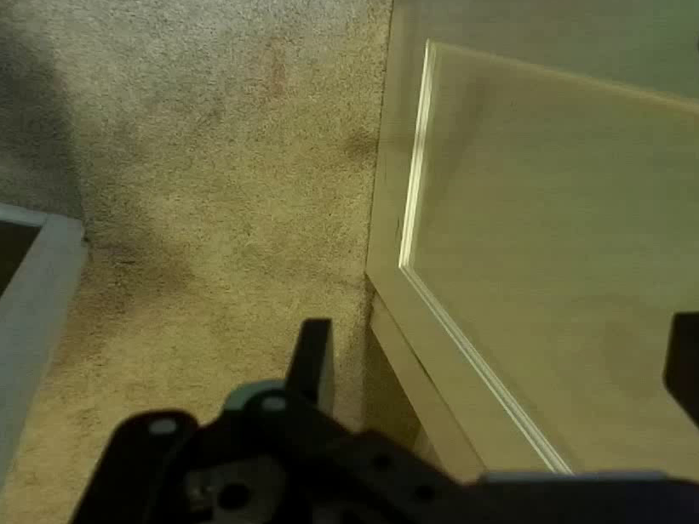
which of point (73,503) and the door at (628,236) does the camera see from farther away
Point (73,503) is the more distant one.
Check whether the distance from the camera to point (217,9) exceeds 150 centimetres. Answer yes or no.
no
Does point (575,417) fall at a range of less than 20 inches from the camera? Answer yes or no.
no
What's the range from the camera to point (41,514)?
About 147.6 centimetres from the camera.
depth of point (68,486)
About 146.7 centimetres.
